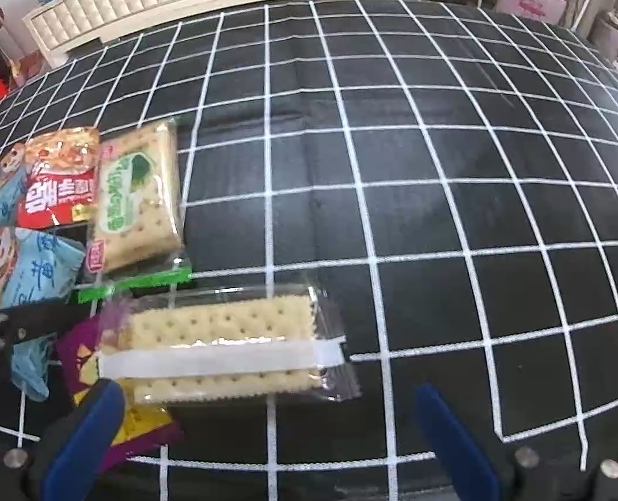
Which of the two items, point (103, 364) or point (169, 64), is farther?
point (169, 64)

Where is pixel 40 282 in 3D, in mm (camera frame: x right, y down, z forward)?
(-131, 13, 137)

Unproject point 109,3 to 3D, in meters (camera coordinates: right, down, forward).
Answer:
(-0.779, -1.064, 1.024)

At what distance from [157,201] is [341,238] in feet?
0.32

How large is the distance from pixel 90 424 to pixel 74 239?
0.15 m

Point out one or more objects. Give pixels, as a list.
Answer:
- clear cracker pack (223, 345)

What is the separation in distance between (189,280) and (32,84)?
42.7cm

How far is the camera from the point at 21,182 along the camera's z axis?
0.576ft

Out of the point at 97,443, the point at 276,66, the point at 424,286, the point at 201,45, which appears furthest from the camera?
the point at 201,45

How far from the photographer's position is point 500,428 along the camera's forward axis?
0.12 metres

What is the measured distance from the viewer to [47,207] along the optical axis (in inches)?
6.67

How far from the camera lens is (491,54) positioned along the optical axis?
0.835 ft

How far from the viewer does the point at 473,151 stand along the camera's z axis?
7.73 inches

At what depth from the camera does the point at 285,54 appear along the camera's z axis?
0.26 meters

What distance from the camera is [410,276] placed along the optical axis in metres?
0.16

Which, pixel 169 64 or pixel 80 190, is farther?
pixel 169 64

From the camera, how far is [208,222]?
0.600 feet

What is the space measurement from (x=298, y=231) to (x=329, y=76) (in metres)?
0.14
